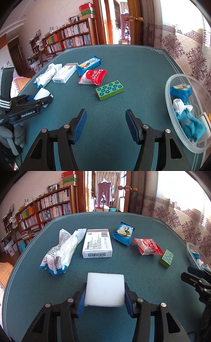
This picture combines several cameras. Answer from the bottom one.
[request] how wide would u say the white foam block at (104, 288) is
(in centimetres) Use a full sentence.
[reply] The real width of the white foam block at (104, 288) is roughly 4.9 centimetres.
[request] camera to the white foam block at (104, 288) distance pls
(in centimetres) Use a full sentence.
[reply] In camera coordinates, the white foam block at (104, 288) has a depth of 9.9 centimetres.
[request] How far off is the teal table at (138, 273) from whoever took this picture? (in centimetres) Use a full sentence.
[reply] Along the camera's viewing axis, the teal table at (138, 273) is 15.5 centimetres out.
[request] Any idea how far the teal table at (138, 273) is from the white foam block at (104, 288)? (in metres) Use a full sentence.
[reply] The distance separating the teal table at (138, 273) and the white foam block at (104, 288) is roughly 0.088 metres.
